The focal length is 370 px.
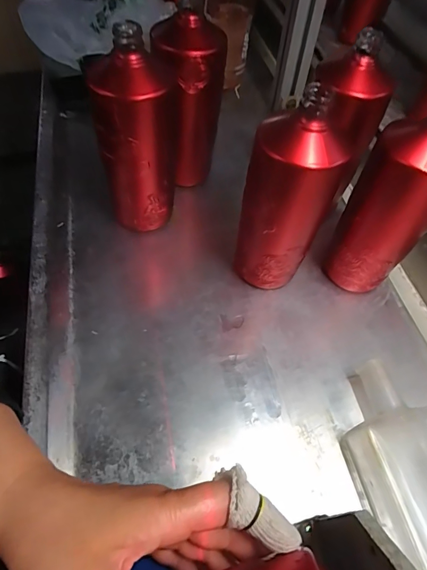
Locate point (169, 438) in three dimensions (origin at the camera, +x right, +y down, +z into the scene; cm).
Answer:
(-3.9, 13.8, 33.7)

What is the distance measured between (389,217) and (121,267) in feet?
0.971

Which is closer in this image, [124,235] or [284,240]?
[284,240]

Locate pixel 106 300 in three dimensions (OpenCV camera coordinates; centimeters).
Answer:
(-11.8, 1.7, 41.4)

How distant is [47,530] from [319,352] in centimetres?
29.8

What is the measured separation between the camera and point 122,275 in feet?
1.429

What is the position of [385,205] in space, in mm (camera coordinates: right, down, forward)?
(168, -77, 365)

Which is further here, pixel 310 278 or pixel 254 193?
pixel 310 278

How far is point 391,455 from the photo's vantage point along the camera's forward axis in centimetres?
30.6

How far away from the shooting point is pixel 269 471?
1.081 ft

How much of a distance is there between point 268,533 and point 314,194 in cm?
25.2

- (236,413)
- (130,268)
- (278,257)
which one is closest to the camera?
(236,413)

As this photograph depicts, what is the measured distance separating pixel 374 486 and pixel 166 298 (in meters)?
0.266

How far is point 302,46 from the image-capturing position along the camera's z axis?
23.34 inches

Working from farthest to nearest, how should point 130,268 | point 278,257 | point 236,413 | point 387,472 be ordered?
point 130,268 → point 278,257 → point 236,413 → point 387,472

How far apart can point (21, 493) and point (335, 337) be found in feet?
1.065

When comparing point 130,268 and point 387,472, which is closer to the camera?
point 387,472

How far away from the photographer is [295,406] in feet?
1.202

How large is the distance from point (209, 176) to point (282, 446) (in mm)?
371

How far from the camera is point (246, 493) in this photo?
0.681 ft

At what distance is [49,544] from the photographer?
0.175m

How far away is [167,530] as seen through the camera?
0.192m

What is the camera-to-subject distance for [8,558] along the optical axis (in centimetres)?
18.0
